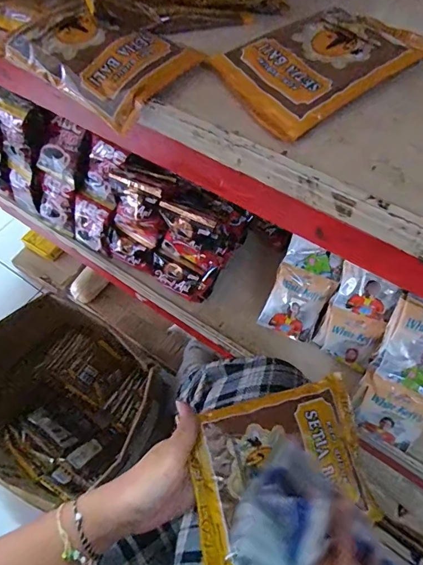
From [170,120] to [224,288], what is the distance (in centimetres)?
42.4

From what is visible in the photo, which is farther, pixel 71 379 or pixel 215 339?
pixel 71 379

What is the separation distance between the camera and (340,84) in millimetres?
293

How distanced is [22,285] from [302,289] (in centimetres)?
128.6

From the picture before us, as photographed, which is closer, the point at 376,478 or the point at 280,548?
the point at 280,548

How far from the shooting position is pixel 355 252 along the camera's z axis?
0.289 m

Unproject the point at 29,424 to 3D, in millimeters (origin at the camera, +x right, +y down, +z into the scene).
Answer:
(-418, 326, 955)

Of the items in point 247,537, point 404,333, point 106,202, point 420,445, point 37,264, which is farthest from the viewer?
point 37,264

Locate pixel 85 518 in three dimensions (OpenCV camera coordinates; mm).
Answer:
(-103, 193, 342)

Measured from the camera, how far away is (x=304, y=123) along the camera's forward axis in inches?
11.16

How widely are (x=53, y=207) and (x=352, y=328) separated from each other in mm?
532

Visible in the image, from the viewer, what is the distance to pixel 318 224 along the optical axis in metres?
0.291

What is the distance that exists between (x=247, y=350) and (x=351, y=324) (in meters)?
0.160

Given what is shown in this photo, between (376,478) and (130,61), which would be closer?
(130,61)

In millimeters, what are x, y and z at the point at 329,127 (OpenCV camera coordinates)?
(84, -110, 285)

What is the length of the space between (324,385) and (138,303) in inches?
31.57

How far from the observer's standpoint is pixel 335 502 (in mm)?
356

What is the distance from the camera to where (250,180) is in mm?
312

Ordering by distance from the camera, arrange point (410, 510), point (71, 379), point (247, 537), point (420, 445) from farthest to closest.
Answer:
1. point (71, 379)
2. point (410, 510)
3. point (420, 445)
4. point (247, 537)

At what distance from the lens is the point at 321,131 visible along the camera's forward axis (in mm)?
285

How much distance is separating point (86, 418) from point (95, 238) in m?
0.511

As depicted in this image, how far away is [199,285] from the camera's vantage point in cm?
64.1

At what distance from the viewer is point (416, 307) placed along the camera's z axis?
48.5cm
